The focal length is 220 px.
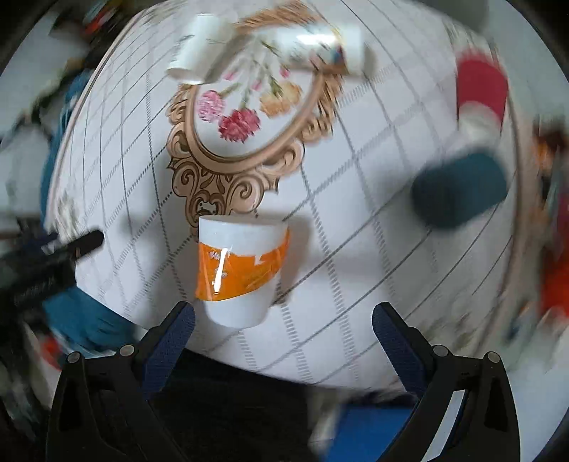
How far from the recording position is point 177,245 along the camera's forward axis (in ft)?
0.617

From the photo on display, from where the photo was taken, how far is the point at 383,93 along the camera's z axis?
15.4 centimetres

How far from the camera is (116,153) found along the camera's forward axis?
193 millimetres

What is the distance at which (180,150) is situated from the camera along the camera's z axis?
0.598 feet

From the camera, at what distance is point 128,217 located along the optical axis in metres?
0.194

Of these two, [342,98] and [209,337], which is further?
[209,337]

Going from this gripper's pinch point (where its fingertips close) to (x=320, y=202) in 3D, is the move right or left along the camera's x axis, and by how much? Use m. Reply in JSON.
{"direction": "right", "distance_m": 0.028}

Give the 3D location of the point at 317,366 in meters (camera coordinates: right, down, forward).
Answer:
(0.032, 0.115, 0.178)

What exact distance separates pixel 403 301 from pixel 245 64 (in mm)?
274

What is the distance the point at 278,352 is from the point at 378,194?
0.530 ft

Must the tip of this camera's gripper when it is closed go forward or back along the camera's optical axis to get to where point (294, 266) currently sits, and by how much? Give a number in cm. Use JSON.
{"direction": "forward", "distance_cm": 4.6}

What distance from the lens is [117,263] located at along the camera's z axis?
200 mm

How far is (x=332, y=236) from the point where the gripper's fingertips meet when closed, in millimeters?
68

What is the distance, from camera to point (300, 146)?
168 mm

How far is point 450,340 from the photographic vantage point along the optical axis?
160mm

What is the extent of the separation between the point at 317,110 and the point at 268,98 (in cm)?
4.6

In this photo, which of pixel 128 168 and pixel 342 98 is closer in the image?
pixel 342 98

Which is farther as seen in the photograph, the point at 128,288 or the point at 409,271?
the point at 128,288

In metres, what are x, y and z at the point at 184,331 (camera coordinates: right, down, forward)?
(-0.048, 0.044, 0.093)

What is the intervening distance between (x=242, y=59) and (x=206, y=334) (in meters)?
0.283

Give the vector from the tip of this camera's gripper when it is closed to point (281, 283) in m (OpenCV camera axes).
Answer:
(-0.002, -0.002, 0.049)

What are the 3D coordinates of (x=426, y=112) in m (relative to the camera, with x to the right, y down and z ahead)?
(0.138, -0.124, 0.150)

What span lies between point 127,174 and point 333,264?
0.234m

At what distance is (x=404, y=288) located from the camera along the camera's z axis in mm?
164

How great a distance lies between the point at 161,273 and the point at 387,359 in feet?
0.771
